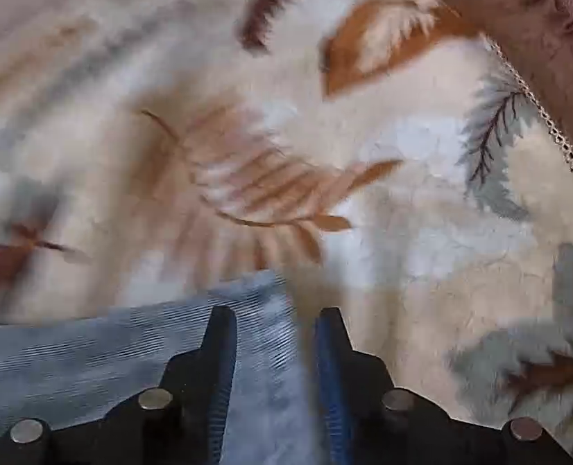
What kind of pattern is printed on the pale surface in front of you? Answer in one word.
Leaves
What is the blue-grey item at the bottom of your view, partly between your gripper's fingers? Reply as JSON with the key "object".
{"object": "cloth"}
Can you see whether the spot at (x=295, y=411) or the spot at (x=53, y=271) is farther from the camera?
spot at (x=53, y=271)
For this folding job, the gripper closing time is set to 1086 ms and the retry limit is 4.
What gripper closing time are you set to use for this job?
The gripper closing time is set to 1086 ms.
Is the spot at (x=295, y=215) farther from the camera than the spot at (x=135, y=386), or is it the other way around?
spot at (x=295, y=215)
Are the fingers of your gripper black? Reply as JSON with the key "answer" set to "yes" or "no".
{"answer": "yes"}
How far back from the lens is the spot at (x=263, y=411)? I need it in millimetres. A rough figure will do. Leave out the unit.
171
